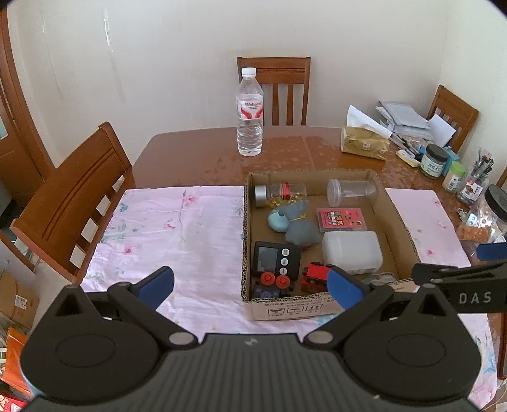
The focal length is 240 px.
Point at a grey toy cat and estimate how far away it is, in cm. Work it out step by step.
Position in the image: (301, 232)
Opposite edges: (293, 202), (305, 246)
Apparent size = √((305 − 293)² + (246 − 202)²) = 46 px
Real size ≈ 6.8 cm
Depth = focal length × real size / apparent size = 240 × 6.8 / 46 = 35.5 cm
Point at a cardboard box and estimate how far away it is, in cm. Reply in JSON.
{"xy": [381, 215], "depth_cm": 38.7}
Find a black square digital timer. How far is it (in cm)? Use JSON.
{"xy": [279, 259], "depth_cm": 33.0}
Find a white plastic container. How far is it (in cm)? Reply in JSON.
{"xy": [356, 252], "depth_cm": 30.8}
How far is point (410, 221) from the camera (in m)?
0.412
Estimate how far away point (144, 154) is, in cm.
62.7
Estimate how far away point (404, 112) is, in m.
1.063
